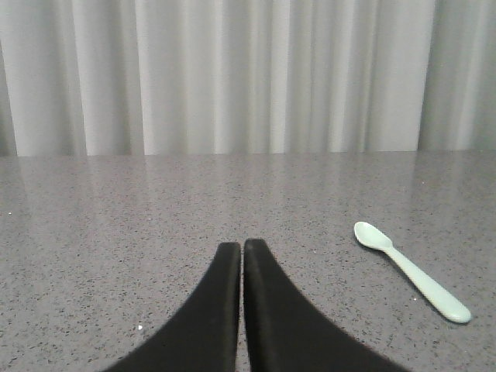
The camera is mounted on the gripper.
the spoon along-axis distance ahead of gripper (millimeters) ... 253
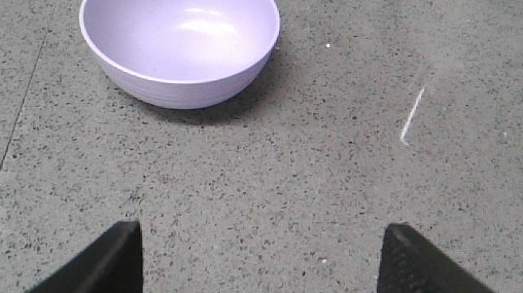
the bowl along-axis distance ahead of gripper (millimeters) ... 303
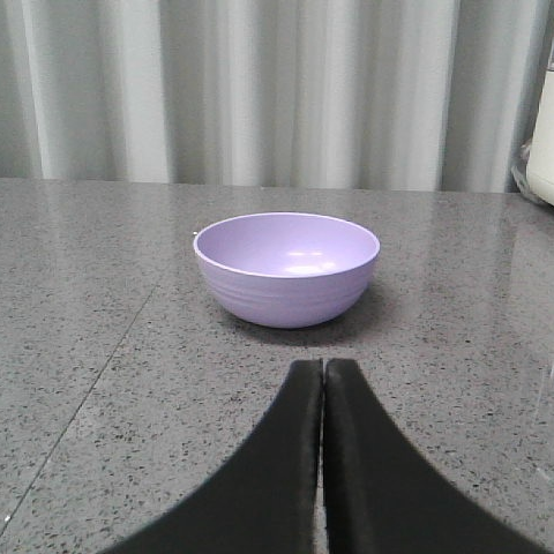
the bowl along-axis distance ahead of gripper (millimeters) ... 339
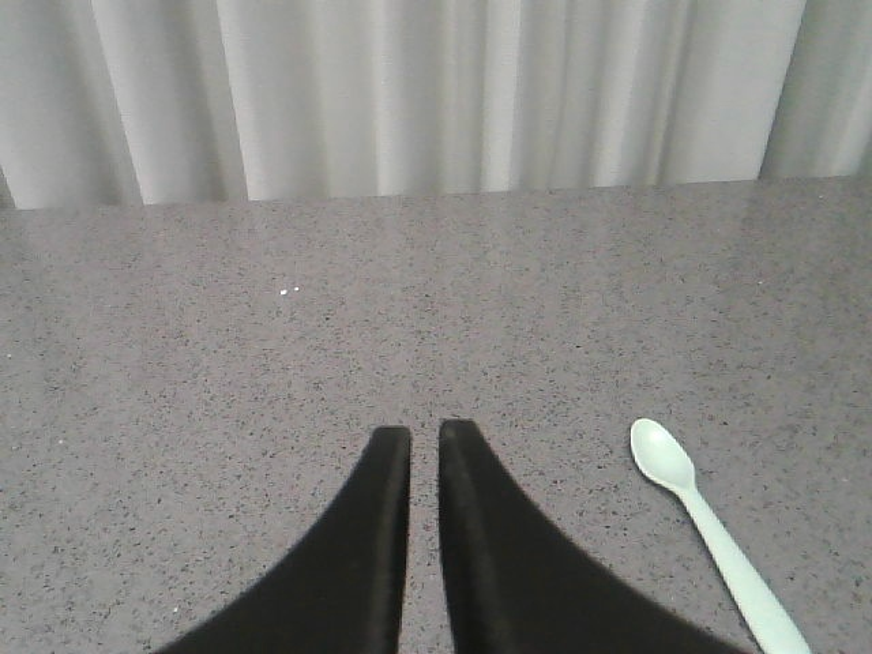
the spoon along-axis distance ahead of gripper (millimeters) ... 250
